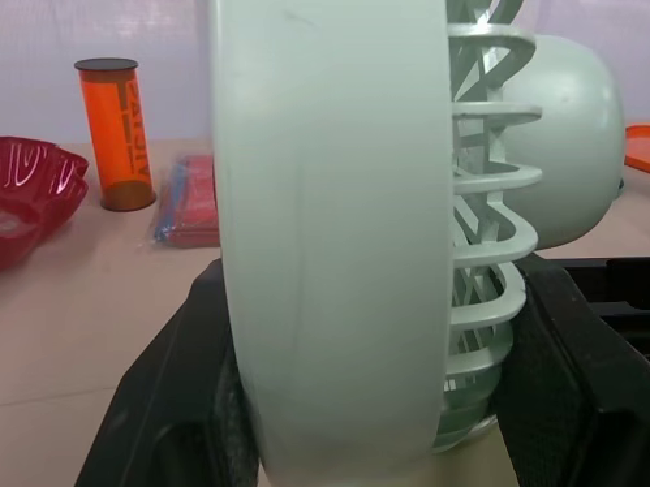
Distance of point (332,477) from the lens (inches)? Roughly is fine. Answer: About 3 inches.
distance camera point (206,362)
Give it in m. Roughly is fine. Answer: About 0.06 metres.
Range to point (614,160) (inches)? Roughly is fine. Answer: About 4 inches.
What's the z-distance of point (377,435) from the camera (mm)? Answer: About 65 millimetres.
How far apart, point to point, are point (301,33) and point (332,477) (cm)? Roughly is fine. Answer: About 6 centimetres.
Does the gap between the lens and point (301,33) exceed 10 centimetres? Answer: No.
